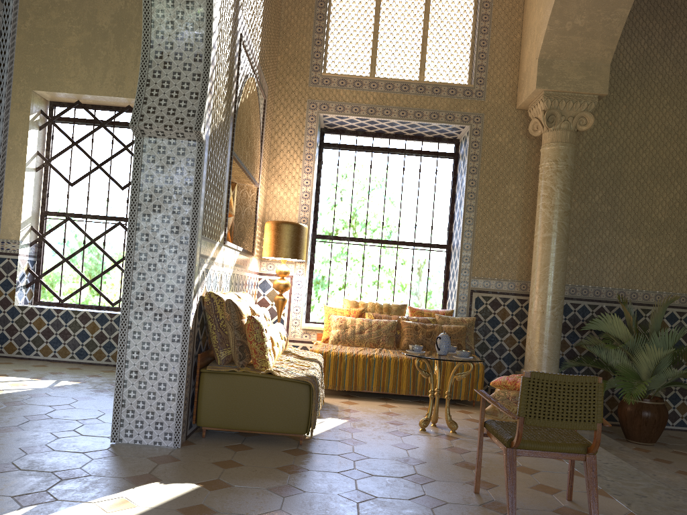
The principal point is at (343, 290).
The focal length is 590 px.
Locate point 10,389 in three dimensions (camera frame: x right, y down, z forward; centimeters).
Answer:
(-460, 136, 820)

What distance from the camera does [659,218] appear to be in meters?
11.0

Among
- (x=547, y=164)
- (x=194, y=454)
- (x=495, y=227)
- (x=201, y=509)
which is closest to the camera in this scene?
(x=201, y=509)

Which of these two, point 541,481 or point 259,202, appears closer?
point 541,481

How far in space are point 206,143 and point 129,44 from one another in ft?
20.3

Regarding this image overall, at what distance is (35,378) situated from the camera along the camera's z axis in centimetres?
916

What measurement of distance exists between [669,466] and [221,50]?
8.01 meters

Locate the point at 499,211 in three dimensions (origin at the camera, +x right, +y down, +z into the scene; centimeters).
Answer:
(289, -147, 1101)

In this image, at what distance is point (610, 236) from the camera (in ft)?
36.2

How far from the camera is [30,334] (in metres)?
11.0

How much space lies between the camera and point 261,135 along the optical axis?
9.88 meters

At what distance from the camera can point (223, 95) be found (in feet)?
22.3

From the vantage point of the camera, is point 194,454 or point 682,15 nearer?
point 194,454

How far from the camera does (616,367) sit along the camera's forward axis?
9685mm

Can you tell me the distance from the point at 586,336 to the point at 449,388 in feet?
15.0

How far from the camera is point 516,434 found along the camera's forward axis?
4590 millimetres

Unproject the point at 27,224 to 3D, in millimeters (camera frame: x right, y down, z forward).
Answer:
(-5954, -1237, 11180)

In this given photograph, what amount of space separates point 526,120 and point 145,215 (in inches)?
306

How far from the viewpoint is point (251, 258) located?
986 cm

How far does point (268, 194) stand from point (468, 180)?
3.72 meters

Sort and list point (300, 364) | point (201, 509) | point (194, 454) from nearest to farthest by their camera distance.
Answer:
point (201, 509) → point (194, 454) → point (300, 364)

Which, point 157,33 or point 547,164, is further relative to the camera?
point 547,164

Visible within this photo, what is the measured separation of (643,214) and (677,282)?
140cm
